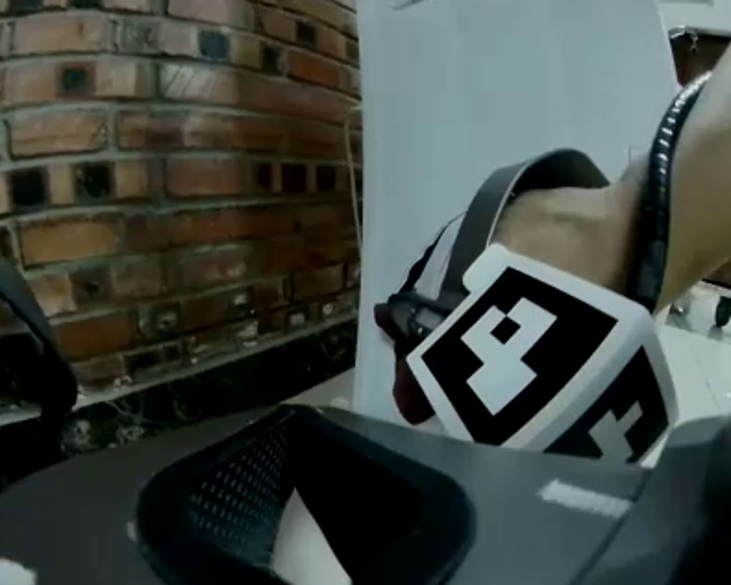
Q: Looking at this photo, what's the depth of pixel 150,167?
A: 23.5 centimeters
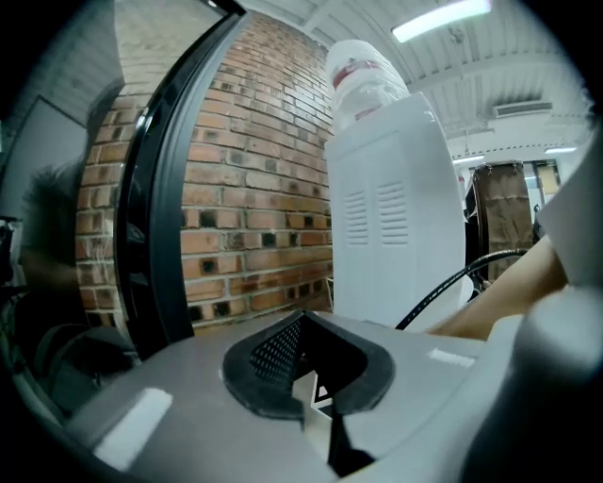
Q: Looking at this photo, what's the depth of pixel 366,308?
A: 27.8 centimeters
